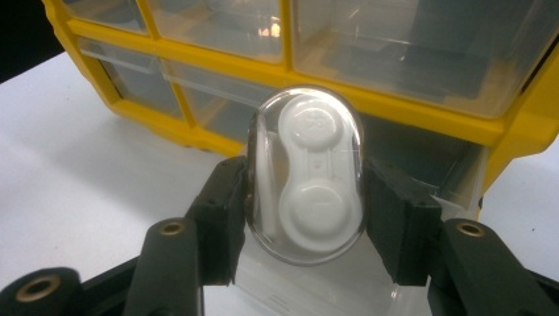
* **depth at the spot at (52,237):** 25.5 cm
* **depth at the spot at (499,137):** 13.5 cm
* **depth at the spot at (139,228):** 25.4 cm
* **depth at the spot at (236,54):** 19.9 cm
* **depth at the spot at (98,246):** 24.5 cm
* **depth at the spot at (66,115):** 37.3 cm
